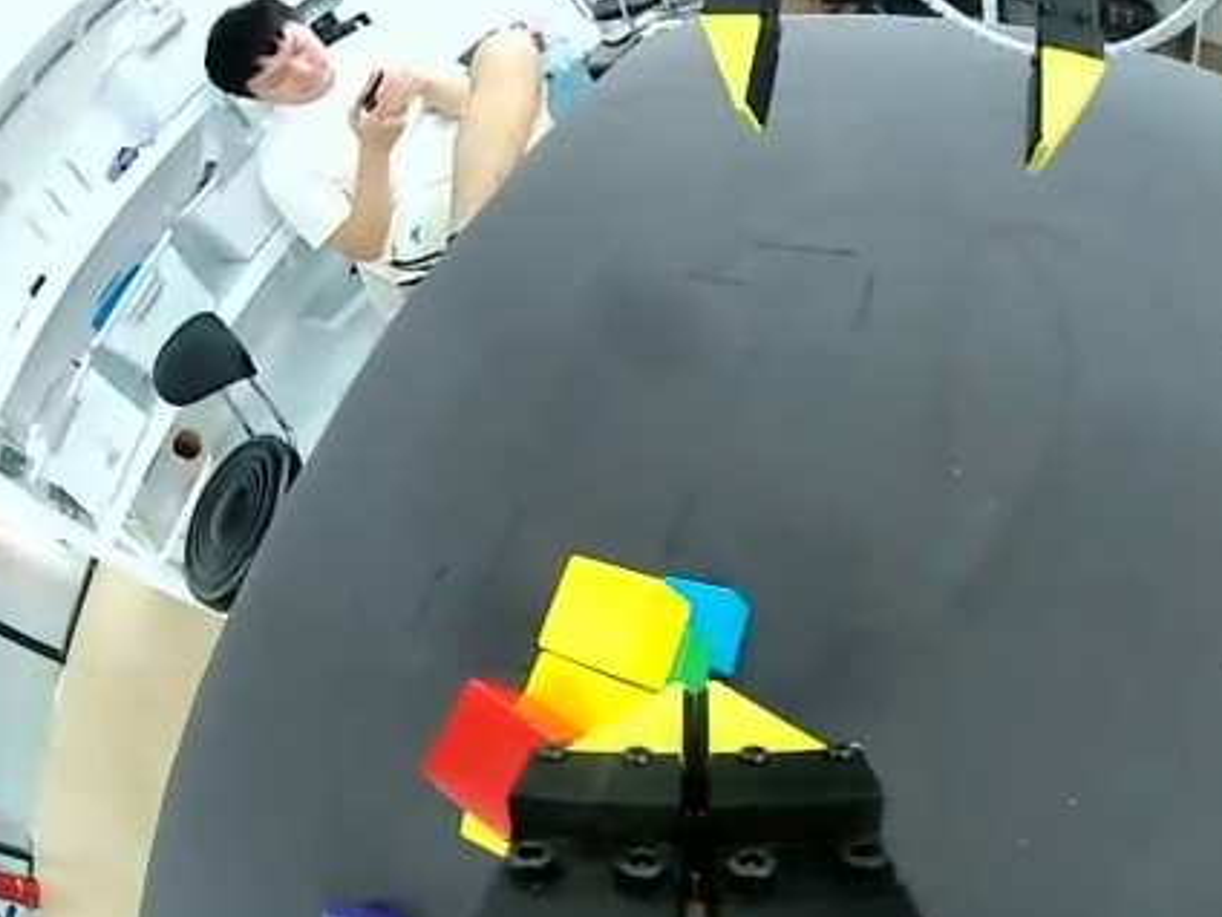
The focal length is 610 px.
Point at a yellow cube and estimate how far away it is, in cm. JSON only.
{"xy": [618, 621], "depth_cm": 16.5}
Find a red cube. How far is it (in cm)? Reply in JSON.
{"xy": [488, 736], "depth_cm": 12.8}
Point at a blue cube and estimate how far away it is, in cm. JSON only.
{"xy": [719, 612], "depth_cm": 22.2}
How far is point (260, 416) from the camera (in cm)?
121.8
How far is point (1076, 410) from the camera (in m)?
0.242
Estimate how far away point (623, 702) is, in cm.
15.4
